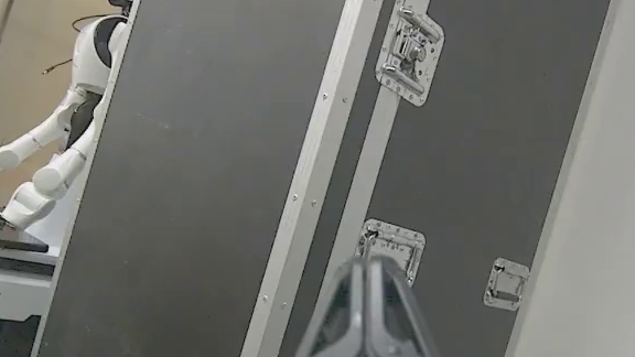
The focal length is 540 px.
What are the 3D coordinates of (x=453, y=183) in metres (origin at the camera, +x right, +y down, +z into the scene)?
(0.240, 0.010, 0.935)

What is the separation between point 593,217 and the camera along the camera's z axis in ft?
3.687

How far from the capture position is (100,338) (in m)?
1.129

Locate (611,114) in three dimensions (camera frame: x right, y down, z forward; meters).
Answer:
(0.652, -0.145, 1.153)

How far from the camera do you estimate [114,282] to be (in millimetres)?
1140

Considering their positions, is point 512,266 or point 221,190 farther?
point 512,266

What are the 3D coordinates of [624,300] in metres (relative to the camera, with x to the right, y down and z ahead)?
(0.631, 0.249, 1.027)

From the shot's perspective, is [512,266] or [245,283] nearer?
[245,283]

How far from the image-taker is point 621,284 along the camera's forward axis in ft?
3.409

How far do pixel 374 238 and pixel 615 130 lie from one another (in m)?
0.676

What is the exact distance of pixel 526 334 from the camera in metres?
1.179

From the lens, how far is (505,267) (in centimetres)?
109.5

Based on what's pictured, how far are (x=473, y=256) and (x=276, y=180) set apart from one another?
17.66 inches

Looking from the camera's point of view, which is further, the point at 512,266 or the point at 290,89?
the point at 512,266

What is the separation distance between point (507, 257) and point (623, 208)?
0.879 ft

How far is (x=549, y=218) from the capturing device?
117.5cm

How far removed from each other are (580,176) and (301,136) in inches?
29.08

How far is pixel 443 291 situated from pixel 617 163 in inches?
19.76

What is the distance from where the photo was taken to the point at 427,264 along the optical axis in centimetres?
92.8

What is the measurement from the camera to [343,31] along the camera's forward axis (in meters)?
0.758

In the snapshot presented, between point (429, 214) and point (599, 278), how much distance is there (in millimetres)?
468
